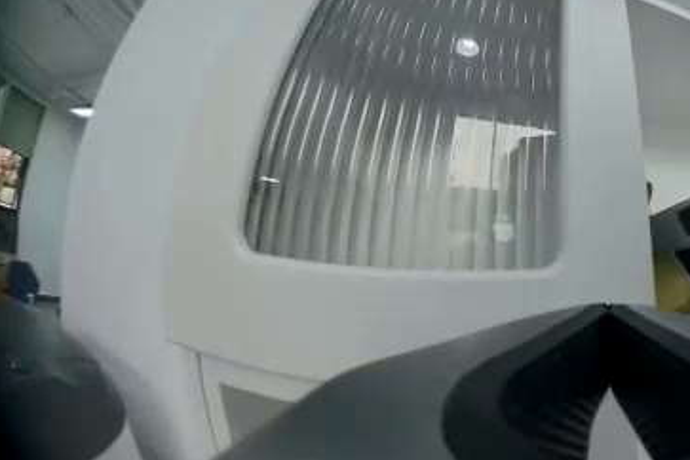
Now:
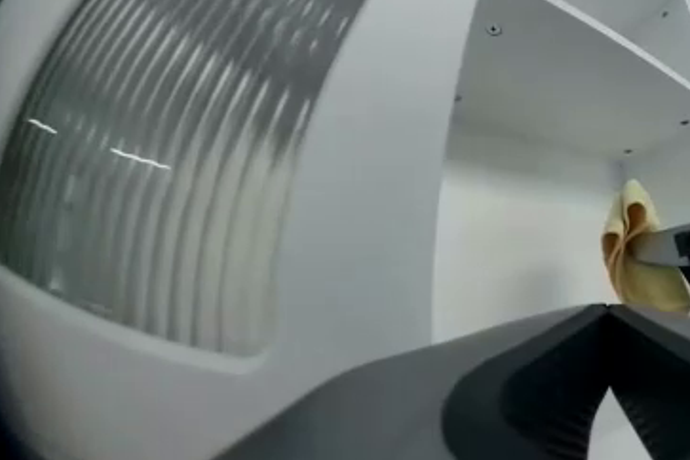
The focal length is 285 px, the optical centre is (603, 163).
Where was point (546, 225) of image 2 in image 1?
[660, 190]
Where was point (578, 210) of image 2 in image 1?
[685, 176]
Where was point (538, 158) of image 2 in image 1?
[648, 134]
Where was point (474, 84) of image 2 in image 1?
hidden
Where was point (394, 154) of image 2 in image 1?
[614, 139]
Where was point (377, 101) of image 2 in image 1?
[596, 106]
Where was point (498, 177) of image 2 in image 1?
hidden
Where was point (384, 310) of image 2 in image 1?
[626, 232]
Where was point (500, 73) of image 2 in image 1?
hidden
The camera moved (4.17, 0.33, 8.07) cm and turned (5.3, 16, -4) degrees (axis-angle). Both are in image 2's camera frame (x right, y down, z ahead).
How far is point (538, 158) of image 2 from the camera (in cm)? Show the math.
In image 1: (648, 134)
Lens distortion: small
Corrected for the turn = (648, 134) rotated by (-5.3, -16, 4) degrees = (569, 161)
Shift in x = 569 - 538 = 31 px
Pixels from centre = 569 - 603 = -34 px
Depth = (focal length * move right - pixels from centre * move ahead) / shift = (285 * 4.17 - (-34) * 8.07) / 31 = (1188.45 - (-274.38)) / 31 = 1462.83 / 31 = 47.2 cm
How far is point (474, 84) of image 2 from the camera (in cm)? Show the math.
In image 1: hidden, so can't triangulate
Depth ≈ 31.8 cm
